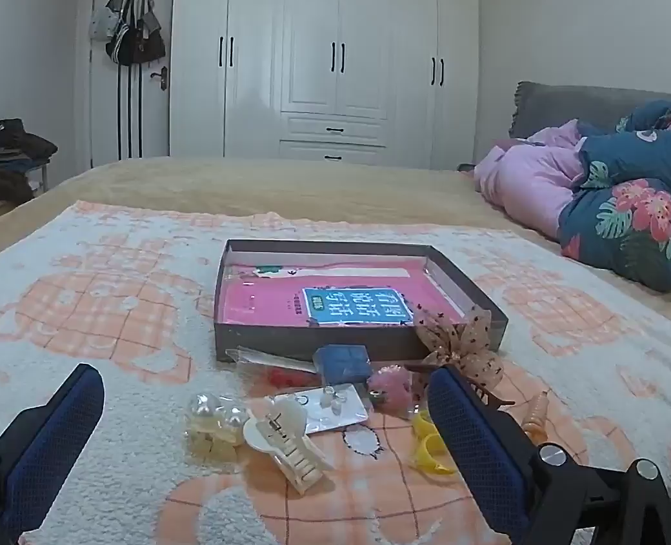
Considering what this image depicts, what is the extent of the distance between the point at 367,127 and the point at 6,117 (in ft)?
8.317

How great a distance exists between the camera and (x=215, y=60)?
7.936 ft

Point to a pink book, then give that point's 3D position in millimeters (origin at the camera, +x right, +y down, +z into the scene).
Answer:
(264, 302), at (-82, 35, 455)

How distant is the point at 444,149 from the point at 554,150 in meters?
2.134

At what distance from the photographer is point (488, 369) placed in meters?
0.334

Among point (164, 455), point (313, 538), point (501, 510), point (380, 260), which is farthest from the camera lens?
point (380, 260)

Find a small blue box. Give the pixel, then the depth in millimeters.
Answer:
(341, 364), 311 millimeters

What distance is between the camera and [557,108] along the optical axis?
1.802 m

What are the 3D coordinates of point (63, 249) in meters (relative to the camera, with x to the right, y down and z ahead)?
(-0.414, -0.033, 0.507)

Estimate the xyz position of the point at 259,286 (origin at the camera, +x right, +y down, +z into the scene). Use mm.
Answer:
(-95, 18, 489)

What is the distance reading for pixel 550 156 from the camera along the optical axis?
985 mm

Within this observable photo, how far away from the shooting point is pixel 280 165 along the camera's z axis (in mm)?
1610

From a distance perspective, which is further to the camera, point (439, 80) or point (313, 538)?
point (439, 80)

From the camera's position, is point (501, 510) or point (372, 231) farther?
point (372, 231)

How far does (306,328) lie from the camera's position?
344mm

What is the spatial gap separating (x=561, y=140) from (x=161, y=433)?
1907 millimetres

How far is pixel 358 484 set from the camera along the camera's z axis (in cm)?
23.0

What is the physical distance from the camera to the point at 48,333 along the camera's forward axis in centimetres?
31.6

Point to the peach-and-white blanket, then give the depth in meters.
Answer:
[109,315], 0.370 meters

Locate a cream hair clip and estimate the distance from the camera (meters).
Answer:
(296, 447), 0.223 meters

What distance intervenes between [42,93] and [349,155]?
93.65 inches
